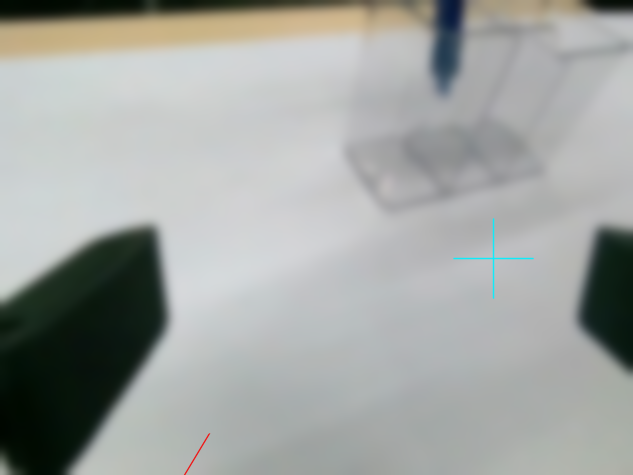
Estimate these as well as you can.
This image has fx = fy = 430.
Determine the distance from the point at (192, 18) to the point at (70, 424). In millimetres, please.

408 millimeters

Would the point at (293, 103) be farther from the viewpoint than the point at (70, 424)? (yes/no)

yes

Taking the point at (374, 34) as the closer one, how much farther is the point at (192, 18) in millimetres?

192 millimeters

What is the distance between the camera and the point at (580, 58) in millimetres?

199 millimeters

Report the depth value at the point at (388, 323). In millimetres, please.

195 millimeters

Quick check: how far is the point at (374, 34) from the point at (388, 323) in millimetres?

137 millimeters

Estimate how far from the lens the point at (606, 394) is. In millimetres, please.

180 millimeters

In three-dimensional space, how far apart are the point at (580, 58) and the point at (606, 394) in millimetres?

158 millimeters

